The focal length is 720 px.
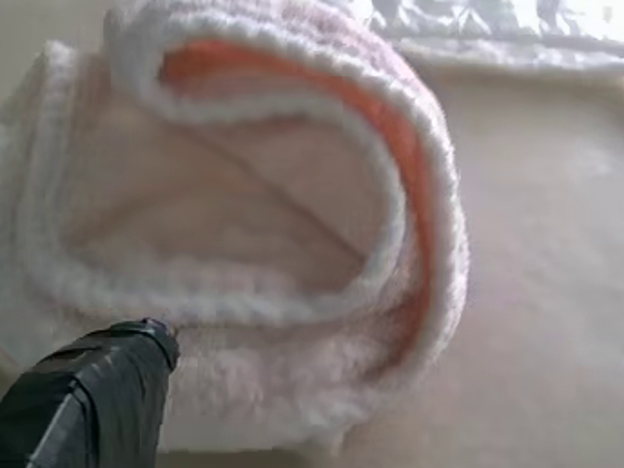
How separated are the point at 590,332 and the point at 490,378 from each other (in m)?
0.040

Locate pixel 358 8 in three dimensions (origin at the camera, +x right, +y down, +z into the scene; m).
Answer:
(0.018, -0.088, 0.288)

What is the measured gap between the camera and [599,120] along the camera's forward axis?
0.304m

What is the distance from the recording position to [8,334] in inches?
6.57

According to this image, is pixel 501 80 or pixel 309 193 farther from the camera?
pixel 501 80

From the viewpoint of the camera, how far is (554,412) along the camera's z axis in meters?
0.194

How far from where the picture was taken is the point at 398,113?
6.69 inches

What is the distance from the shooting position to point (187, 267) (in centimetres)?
17.0

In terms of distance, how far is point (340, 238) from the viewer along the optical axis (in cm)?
18.7

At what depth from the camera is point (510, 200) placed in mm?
260

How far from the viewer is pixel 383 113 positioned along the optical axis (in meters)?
0.171

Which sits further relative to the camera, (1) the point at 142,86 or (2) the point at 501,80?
(2) the point at 501,80

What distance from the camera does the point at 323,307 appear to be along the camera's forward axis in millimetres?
163

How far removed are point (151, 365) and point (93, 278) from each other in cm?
8.2

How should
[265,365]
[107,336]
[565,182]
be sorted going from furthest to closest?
[565,182], [265,365], [107,336]

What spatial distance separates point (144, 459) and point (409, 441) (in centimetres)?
11.1

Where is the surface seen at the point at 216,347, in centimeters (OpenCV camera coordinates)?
(-2.1, 2.5, 15.8)

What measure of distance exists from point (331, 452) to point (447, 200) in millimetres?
67

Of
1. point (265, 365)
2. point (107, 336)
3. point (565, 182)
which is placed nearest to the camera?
point (107, 336)

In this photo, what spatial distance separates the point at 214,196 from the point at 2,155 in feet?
0.183

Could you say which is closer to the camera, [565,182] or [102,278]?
[102,278]

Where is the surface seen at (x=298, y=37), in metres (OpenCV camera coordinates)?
(-0.003, -0.045, 0.170)

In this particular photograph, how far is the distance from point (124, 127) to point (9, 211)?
3.6 centimetres
